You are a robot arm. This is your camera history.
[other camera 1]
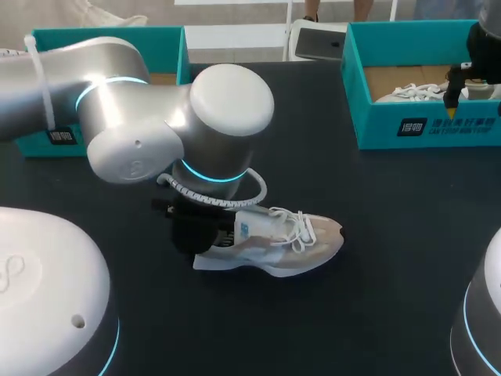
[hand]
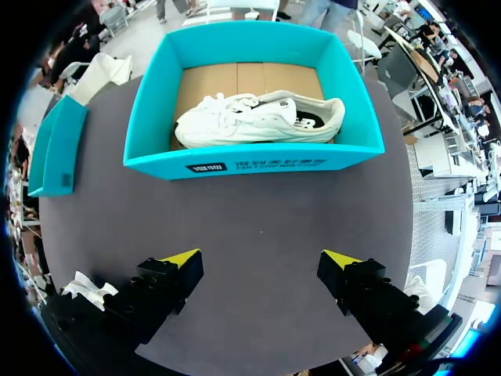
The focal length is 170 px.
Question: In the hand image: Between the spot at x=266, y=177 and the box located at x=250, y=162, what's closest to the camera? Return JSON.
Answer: {"value": "box located at x=250, y=162"}

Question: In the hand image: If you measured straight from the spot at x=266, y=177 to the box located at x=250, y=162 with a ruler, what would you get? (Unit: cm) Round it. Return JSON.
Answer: {"value_cm": 9}

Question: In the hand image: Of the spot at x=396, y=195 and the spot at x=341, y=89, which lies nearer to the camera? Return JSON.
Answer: {"value": "spot at x=341, y=89"}

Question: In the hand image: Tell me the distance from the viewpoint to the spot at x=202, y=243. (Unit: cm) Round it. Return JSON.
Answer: {"value_cm": 29}

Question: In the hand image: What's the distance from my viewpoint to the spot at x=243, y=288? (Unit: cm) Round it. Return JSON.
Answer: {"value_cm": 29}

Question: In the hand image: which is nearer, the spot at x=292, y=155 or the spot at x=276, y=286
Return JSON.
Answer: {"value": "spot at x=292, y=155"}

